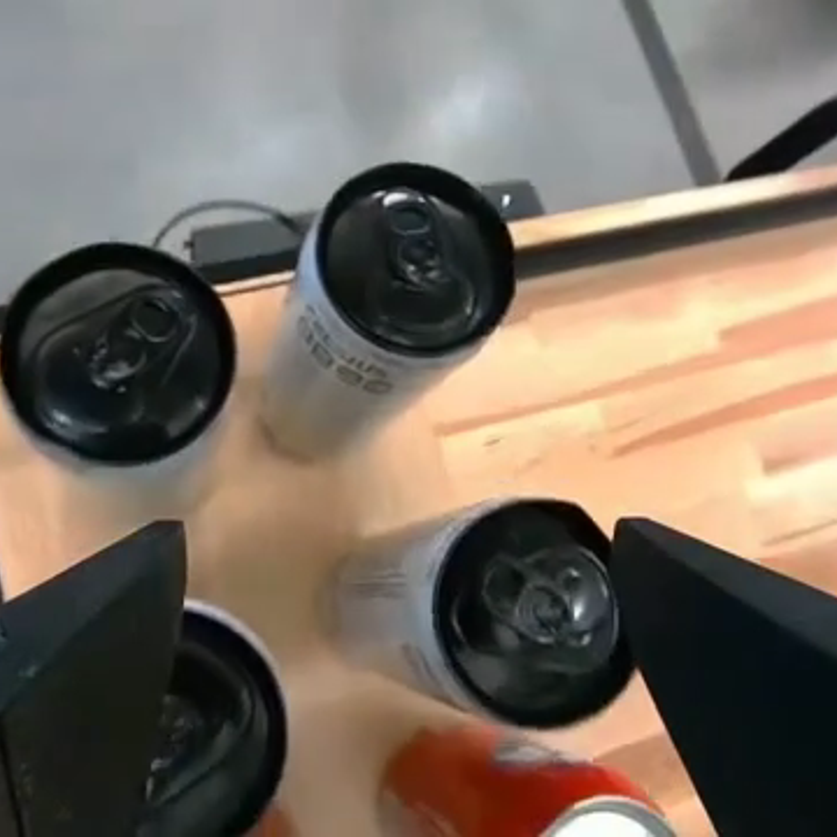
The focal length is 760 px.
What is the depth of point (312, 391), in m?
0.242
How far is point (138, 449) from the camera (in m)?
0.173
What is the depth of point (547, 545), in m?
0.184
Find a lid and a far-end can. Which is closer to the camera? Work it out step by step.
Lid: pixel (412, 231), depth ≈ 19.6 cm
Far-end can: pixel (475, 782), depth ≈ 24.4 cm
Comparison: 19.6 < 24.4
Answer: lid
